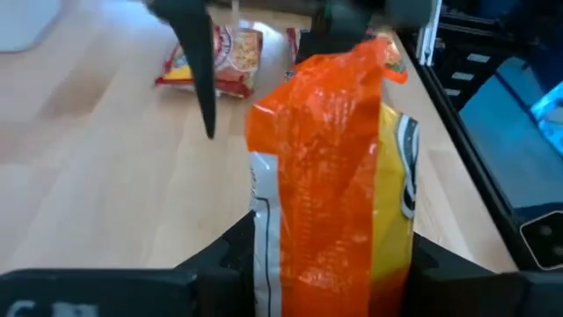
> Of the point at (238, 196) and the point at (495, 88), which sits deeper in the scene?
point at (495, 88)
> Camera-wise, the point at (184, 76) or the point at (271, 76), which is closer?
point at (184, 76)
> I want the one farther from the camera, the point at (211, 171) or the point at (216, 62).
point at (216, 62)
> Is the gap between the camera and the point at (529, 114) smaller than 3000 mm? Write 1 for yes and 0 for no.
1
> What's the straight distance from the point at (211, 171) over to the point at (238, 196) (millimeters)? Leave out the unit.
38
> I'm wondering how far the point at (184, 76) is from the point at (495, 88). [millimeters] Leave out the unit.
2611
